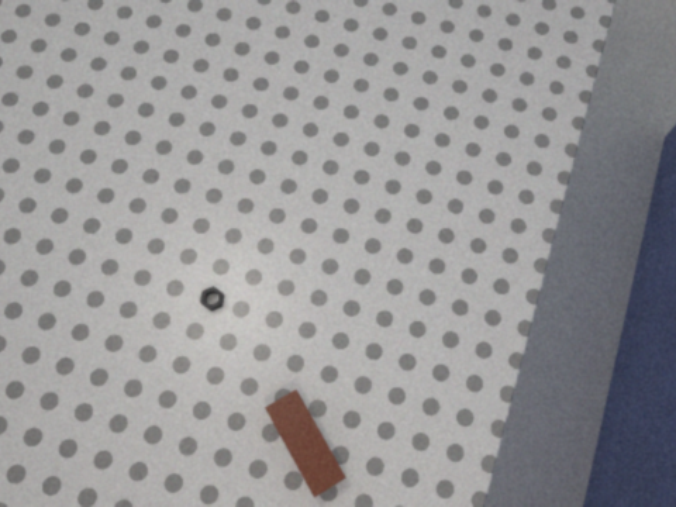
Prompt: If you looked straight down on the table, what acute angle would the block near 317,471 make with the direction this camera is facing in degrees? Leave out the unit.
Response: 26

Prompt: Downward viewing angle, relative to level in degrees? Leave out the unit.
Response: 73

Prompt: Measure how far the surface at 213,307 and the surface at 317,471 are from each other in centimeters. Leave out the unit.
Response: 23.3

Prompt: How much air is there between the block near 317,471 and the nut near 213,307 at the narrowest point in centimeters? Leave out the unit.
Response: 13.8

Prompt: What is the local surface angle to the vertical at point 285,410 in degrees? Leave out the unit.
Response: 90

